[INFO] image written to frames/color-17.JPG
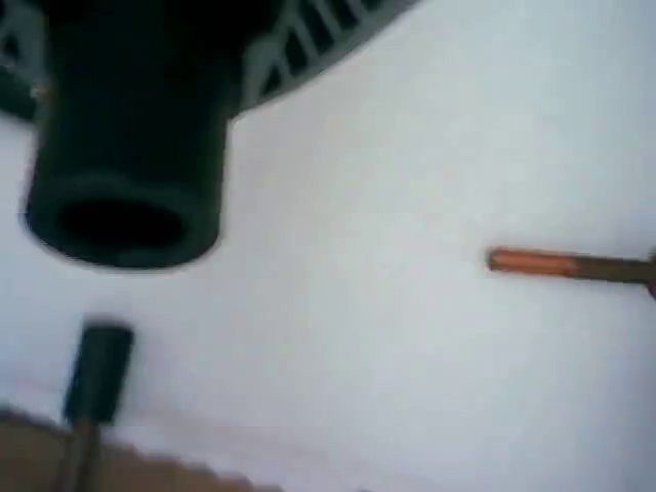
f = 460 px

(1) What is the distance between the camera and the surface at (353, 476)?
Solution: The surface at (353, 476) is at a depth of 28.8 cm.
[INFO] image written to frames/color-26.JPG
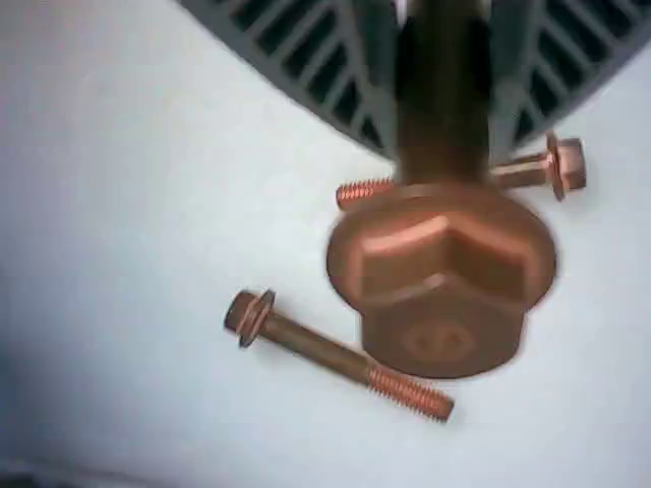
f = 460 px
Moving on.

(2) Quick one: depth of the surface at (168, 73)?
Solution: The surface at (168, 73) lies at roughly 28.8 cm from the camera.
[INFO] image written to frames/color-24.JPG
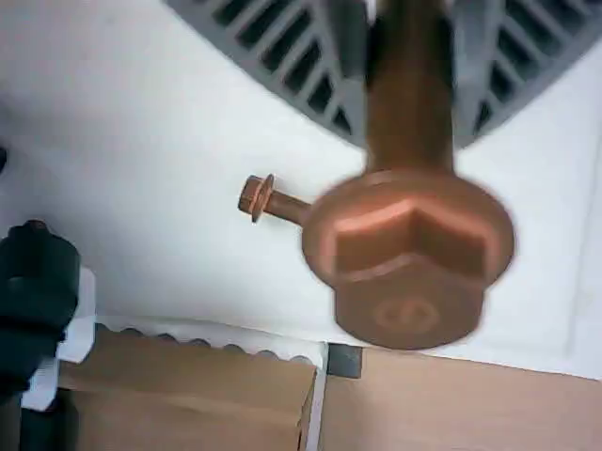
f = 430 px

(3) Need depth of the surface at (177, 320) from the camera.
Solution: In camera coordinates, the surface at (177, 320) has a depth of 31.8 cm.
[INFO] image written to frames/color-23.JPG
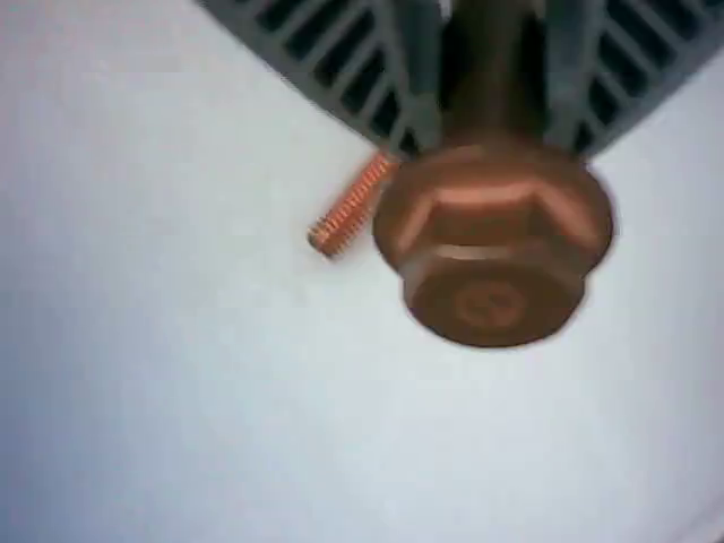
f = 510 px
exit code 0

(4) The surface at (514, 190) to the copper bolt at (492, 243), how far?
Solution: distance from the surface at (514, 190) to the copper bolt at (492, 243) is roughly 0.6 cm
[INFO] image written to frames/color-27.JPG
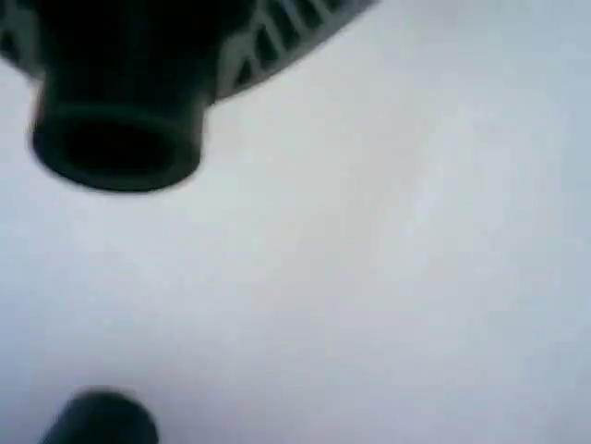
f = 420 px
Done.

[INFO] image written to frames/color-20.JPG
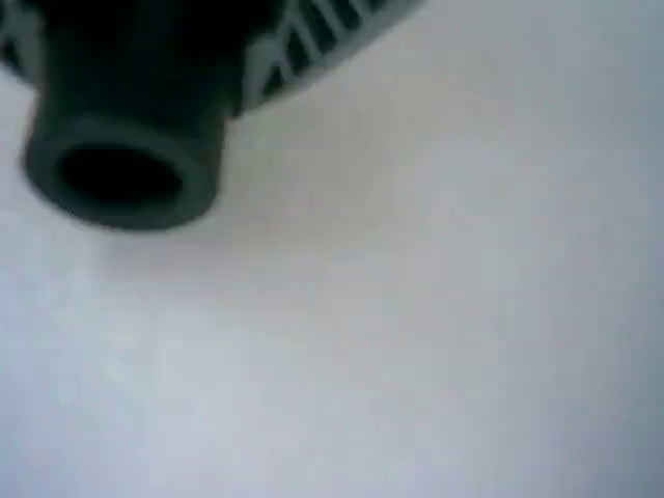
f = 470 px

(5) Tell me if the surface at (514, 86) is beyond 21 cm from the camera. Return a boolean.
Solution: false
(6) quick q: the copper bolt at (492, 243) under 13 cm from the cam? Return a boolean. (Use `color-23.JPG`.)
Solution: true
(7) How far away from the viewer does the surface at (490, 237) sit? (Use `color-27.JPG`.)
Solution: From the lens, the surface at (490, 237) is about 21.7 cm away.
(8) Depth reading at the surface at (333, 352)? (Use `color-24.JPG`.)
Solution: The surface at (333, 352) lies at roughly 32.1 cm from the camera.
